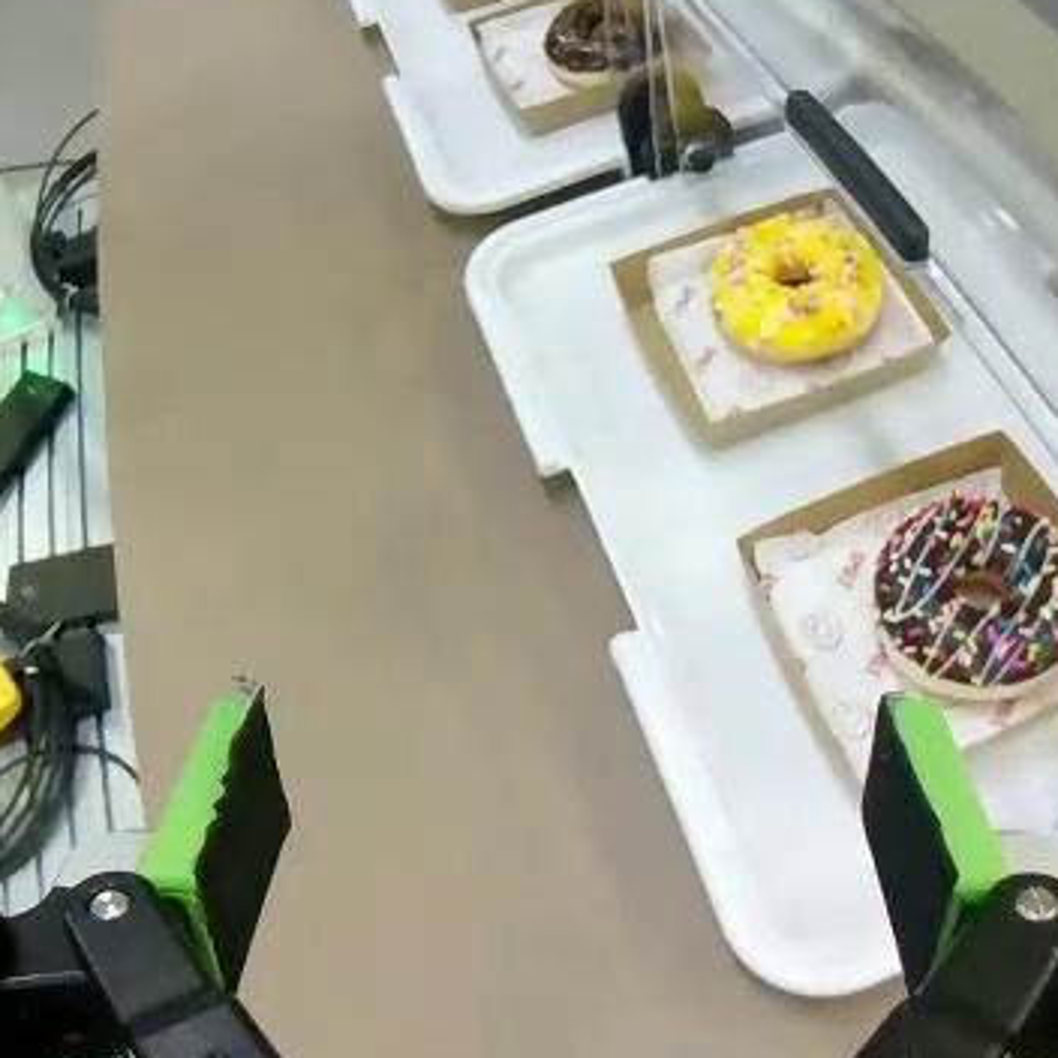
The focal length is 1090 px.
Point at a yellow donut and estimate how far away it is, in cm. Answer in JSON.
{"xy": [798, 281], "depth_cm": 57.6}
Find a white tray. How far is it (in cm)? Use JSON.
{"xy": [764, 801], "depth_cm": 43.4}
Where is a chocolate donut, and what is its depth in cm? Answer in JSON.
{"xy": [978, 581], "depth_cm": 43.7}
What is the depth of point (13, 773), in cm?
67.7
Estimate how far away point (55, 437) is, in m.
0.87
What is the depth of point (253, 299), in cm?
69.8
